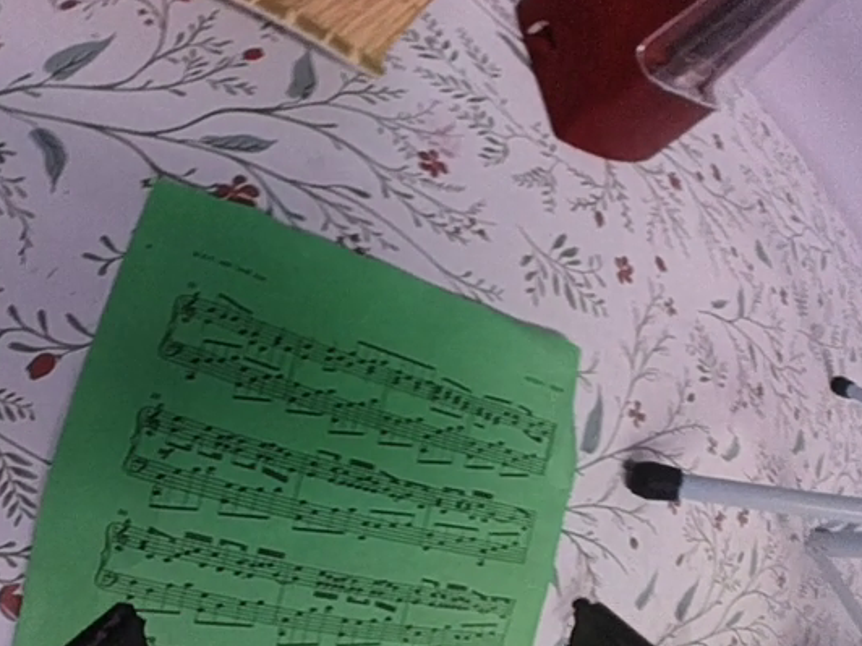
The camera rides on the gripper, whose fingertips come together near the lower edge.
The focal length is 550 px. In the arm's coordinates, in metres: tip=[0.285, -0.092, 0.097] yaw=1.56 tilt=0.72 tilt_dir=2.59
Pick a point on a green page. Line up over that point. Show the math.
Green page: at (313, 467)
Spot straight below the gripper: (246, 549)
Offset right in the picture ≈ 0.025 m
Offset up in the picture ≈ 0.029 m
Picture right, in the arm's axes = (cos(yaw), sin(yaw)) = (cos(1.56), sin(1.56)) = (0.011, 1.000)
Picture up, in the arm's axes = (-sin(yaw), cos(yaw)) = (-1.000, 0.011)
Move = offset right * picture right + offset up * picture up = 0.025 * (0.011, 1.000) + 0.029 * (-1.000, 0.011) = (-0.029, 0.025) m
Goal = tip + move = (0.285, -0.092) + (-0.029, 0.025) = (0.256, -0.067) m
Distance to move = sqrt((-0.029)^2 + 0.025^2) = 0.038 m
Already lined up (within 0.02 m)? 0.038 >= 0.02, so no
